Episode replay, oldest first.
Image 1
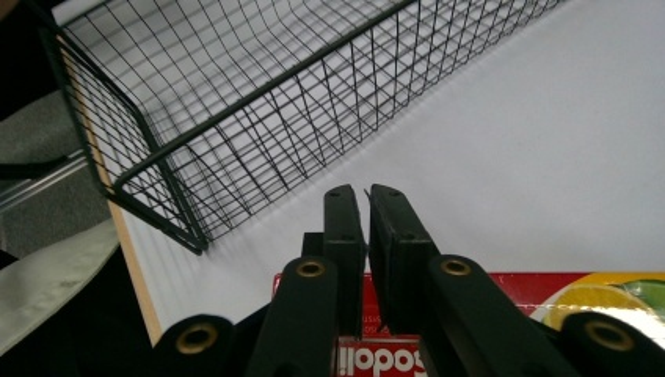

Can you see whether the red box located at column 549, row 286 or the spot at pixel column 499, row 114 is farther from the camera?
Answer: The spot at pixel column 499, row 114.
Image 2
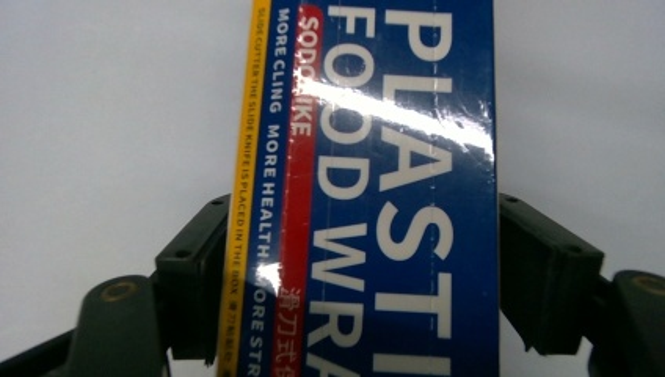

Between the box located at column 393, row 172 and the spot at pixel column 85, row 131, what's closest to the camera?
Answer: The box located at column 393, row 172.
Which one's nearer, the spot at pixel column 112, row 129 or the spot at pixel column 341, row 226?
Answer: The spot at pixel column 341, row 226.
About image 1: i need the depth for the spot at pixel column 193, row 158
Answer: Roughly 23.8 cm.
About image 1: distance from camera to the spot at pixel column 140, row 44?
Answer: Roughly 30.7 cm.
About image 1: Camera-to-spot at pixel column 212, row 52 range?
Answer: Roughly 29.0 cm.
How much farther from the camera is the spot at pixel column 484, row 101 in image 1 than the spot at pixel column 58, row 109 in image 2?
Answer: 8.5 cm.
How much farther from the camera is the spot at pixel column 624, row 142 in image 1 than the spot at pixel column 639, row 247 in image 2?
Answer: 7.3 cm.
